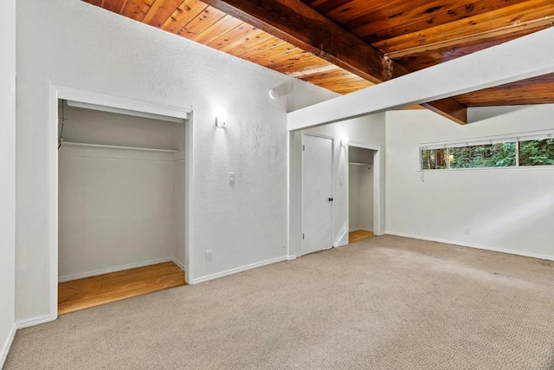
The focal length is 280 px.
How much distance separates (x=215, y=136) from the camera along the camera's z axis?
3.44 meters

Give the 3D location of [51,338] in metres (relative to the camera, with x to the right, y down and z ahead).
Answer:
(-1.74, 1.18, 2.12)

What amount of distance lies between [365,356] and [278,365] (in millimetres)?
610

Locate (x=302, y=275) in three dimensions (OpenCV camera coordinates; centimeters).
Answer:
(33, 117, 357)

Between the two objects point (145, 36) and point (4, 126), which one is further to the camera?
point (145, 36)

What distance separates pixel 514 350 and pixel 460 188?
13.3ft

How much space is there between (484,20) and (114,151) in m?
4.34

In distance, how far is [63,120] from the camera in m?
3.37

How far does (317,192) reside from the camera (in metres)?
4.81

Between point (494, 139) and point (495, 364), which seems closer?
point (495, 364)

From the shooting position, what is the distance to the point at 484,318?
96.0 inches

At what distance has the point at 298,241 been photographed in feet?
14.5

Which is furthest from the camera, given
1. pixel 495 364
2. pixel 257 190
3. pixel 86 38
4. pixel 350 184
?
pixel 350 184

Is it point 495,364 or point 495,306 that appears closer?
point 495,364

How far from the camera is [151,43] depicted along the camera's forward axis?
2930 millimetres

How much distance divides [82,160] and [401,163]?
19.7ft

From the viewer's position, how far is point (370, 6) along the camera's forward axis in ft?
7.50

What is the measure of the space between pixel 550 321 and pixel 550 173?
3.16m

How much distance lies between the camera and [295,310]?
2.59 m

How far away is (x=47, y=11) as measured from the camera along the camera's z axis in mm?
2395

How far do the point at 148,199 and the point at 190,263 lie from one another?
1.41m

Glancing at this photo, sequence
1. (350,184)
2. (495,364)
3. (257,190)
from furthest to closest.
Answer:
(350,184) → (257,190) → (495,364)

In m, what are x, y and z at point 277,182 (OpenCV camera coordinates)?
(0.01, -0.04, 4.12)
